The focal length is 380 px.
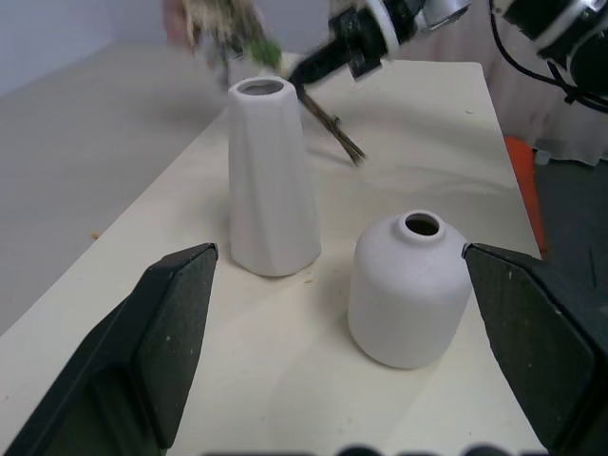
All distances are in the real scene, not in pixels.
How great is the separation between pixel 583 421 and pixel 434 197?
329mm

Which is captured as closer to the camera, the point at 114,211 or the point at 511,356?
the point at 511,356

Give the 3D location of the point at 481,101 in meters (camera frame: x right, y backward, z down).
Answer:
(0.263, -0.550, -0.191)

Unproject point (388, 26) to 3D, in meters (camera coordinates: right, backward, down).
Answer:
(0.071, -0.313, -0.172)

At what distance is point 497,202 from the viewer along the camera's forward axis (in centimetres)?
36.6

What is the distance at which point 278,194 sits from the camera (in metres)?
0.25

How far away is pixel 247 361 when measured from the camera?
24.4 centimetres

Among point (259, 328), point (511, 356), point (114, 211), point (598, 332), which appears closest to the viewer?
point (598, 332)

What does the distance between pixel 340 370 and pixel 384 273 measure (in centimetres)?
8.0

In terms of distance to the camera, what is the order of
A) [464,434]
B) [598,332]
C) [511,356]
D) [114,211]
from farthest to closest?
[114,211] > [464,434] > [511,356] > [598,332]

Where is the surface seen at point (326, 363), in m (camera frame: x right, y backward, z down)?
(0.014, -0.242, 0.087)

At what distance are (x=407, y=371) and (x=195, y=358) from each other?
0.19m

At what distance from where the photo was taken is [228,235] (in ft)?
1.10

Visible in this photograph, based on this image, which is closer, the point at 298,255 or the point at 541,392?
the point at 541,392

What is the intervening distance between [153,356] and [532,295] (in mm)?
72

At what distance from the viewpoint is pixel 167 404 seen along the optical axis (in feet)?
0.23

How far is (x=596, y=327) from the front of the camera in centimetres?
6.1

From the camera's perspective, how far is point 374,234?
0.21 meters

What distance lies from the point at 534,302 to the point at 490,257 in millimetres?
20

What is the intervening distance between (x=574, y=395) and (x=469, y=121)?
504 millimetres

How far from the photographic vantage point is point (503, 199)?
370 mm

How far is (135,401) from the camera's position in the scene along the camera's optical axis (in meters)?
0.06

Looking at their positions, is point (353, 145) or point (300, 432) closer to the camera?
point (300, 432)
